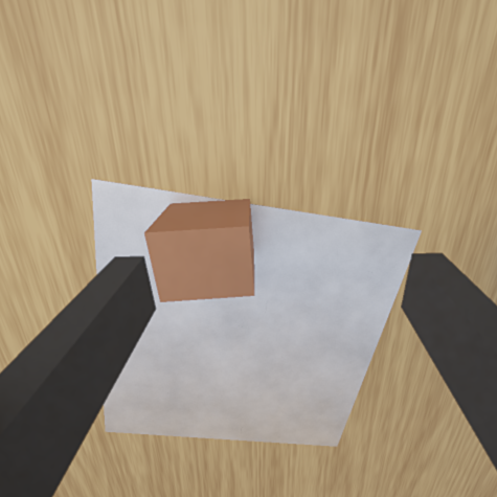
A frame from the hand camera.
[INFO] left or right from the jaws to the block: Left.
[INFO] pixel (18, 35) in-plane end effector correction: Left by 17.1cm, up by 9.1cm.
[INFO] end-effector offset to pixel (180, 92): Left by 6.9cm, up by 5.7cm, forward by 16.1cm.
